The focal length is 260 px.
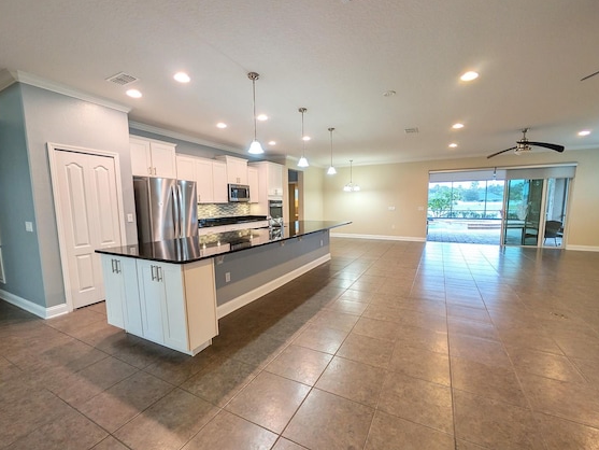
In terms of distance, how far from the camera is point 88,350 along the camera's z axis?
7.73 feet

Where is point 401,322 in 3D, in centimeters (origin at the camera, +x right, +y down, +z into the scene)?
(113, 108, 284)

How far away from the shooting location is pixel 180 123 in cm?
456

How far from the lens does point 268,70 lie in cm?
279

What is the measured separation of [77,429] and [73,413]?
0.56ft

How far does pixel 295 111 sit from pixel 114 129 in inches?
98.9

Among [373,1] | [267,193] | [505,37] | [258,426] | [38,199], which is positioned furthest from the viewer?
[267,193]

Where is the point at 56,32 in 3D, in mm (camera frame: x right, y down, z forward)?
(-1951, -1534, 2183)

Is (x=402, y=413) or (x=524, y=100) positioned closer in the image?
(x=402, y=413)

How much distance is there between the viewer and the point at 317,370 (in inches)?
79.9

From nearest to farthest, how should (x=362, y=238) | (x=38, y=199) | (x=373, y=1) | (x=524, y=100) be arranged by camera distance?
(x=373, y=1) → (x=38, y=199) → (x=524, y=100) → (x=362, y=238)

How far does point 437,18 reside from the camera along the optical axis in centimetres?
204

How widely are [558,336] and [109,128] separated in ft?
18.7

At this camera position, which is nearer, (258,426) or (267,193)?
(258,426)

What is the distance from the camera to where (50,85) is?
3000 mm

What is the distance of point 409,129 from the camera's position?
16.6ft

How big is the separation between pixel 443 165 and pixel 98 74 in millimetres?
8434

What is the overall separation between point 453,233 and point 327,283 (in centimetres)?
909

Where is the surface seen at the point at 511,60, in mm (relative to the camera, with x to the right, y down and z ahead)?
(2060, -1585, 2601)

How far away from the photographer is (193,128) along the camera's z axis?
16.1 feet

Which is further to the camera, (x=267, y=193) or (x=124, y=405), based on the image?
(x=267, y=193)

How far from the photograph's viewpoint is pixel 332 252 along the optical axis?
6.93m

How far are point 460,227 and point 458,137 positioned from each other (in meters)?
9.01
